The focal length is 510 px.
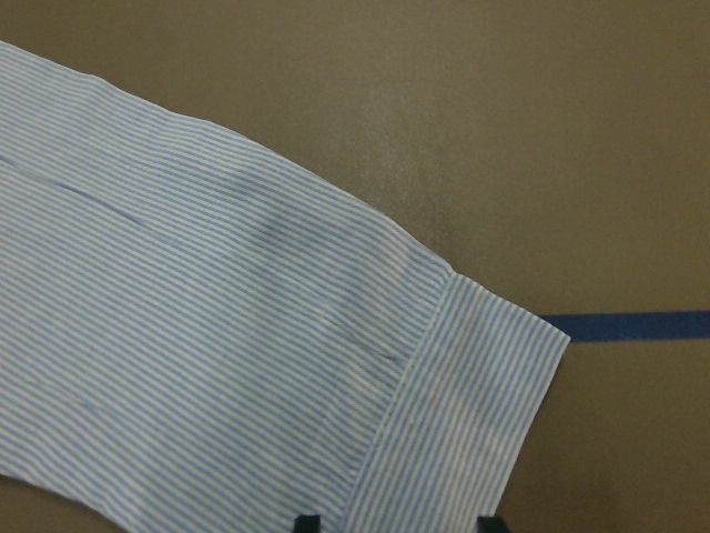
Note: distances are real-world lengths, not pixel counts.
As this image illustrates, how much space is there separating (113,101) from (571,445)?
225mm

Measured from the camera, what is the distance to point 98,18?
0.24 meters

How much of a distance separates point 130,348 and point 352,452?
8.6 centimetres

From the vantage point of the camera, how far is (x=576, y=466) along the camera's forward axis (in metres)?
0.16

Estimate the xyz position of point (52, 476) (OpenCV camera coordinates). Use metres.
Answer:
(-0.099, 0.069, 0.166)

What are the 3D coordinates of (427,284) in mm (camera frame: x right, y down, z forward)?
(25, 7, 182)

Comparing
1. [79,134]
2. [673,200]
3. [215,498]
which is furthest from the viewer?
[79,134]

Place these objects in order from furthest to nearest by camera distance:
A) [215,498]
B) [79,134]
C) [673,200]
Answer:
[79,134]
[673,200]
[215,498]

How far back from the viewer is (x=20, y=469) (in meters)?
0.17

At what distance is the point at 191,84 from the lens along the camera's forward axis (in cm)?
22.5

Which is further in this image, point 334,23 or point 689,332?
point 334,23

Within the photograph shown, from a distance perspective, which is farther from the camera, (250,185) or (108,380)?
(250,185)

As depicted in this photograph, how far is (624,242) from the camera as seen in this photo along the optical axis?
0.607ft

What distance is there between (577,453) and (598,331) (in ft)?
0.14

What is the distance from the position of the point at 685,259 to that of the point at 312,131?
0.15 meters

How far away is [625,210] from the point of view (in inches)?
7.47

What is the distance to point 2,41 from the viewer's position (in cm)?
24.2

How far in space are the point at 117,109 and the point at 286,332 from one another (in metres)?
0.13

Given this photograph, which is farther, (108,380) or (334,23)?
(334,23)

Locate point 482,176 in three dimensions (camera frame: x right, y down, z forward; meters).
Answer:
(0.049, -0.034, 0.199)

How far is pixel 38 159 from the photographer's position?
0.703 feet

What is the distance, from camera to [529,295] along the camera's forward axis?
0.18m

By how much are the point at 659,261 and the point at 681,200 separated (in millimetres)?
28
